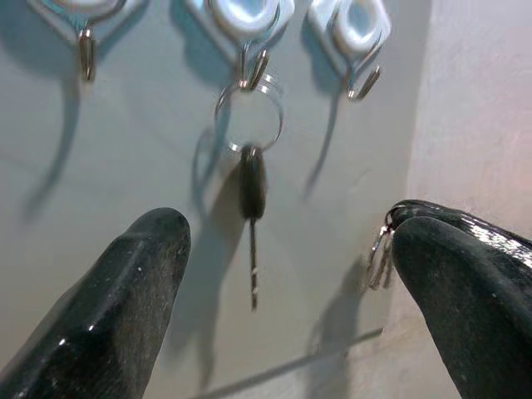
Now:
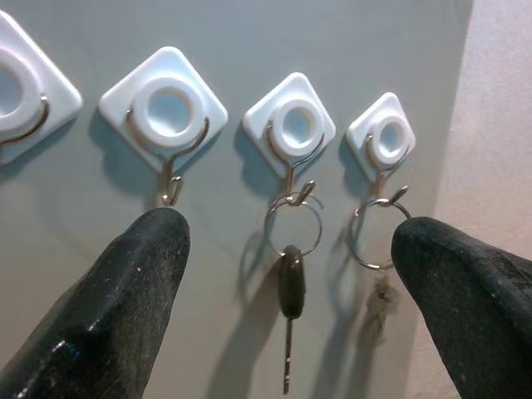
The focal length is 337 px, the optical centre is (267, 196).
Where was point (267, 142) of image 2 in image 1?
[210, 13]
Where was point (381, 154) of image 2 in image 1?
[350, 38]
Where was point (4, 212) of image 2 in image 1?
out of view
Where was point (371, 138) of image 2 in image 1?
[337, 17]
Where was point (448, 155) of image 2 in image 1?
[429, 51]
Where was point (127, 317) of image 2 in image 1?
on the gripper
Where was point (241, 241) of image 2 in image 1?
[190, 138]
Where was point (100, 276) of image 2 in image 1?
on the gripper
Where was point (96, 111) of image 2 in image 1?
out of view
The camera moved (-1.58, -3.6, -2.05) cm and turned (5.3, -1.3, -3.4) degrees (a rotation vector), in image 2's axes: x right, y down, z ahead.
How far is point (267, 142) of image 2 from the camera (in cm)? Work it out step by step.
Match in image 1: (210, 13)
Lens distortion: small
Corrected for the turn = (210, 13) rotated by (-5.3, 1.3, 3.4) degrees = (230, 49)
Shift in y = 49 - 142 = -93 px
Pixels from centre = 49 - 196 = -147 px
Depth = (focal length * move down - pixels from centre * move ahead) / shift = (337 * (-3.6) - (-147) * (-2.05)) / (-93) = (-1213.2 - 301.35) / (-93) = -1514.55 / (-93) = 16.3 cm
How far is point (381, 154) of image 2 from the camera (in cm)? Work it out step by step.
Match in image 1: (350, 38)
Lens distortion: small
Corrected for the turn = (350, 38) rotated by (-5.3, 1.3, 3.4) degrees = (363, 79)
Shift in y = 79 - 154 = -75 px
Pixels from centre = 79 - 196 = -117 px
Depth = (focal length * move down - pixels from centre * move ahead) / shift = (337 * (-3.6) - (-117) * (-2.05)) / (-75) = (-1213.2 - 239.85) / (-75) = -1453.05 / (-75) = 19.4 cm
